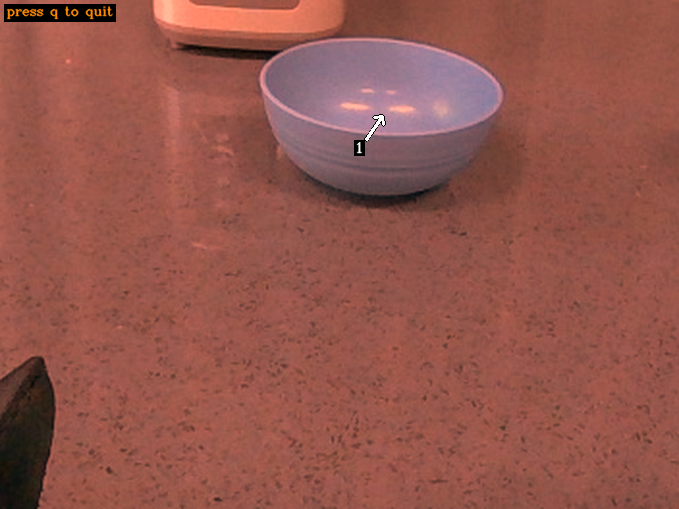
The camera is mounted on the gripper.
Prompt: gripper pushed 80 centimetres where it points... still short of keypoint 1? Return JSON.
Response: {"value": false}

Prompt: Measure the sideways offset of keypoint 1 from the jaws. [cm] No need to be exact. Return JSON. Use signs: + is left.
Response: {"left_cm": -5}

